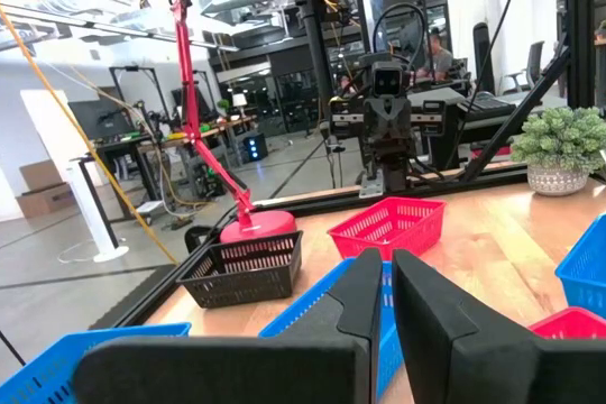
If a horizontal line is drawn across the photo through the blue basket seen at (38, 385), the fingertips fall above it.
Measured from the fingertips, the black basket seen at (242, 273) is 38.5 centimetres away.
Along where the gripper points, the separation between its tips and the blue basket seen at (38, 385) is 16.5 centimetres.
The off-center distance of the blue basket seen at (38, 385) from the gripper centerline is 30.5 centimetres to the left.
